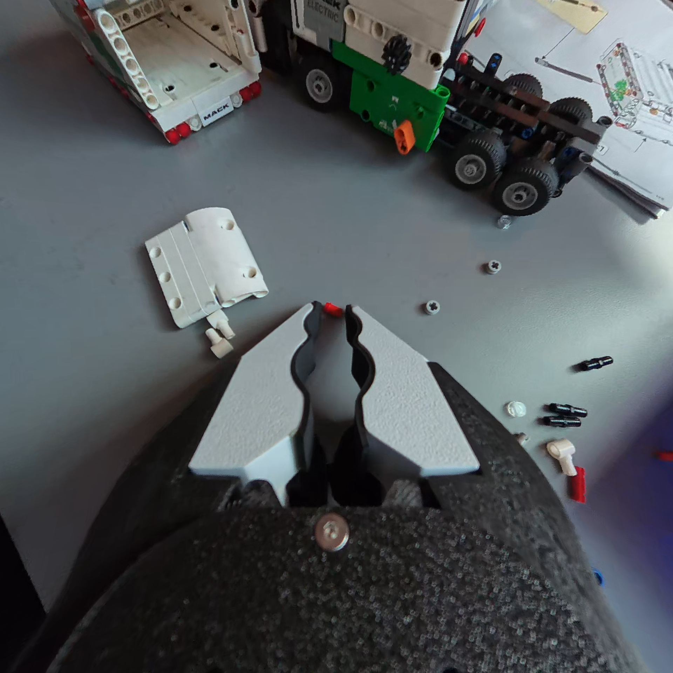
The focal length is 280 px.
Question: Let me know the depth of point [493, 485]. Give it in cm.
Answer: 6 cm

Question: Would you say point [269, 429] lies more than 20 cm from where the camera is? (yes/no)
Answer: no

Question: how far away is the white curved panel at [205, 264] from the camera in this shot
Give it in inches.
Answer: 6 in

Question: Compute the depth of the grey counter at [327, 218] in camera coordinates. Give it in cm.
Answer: 17 cm

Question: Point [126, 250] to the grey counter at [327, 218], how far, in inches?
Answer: 5 in

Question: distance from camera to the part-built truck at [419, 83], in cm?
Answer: 14 cm

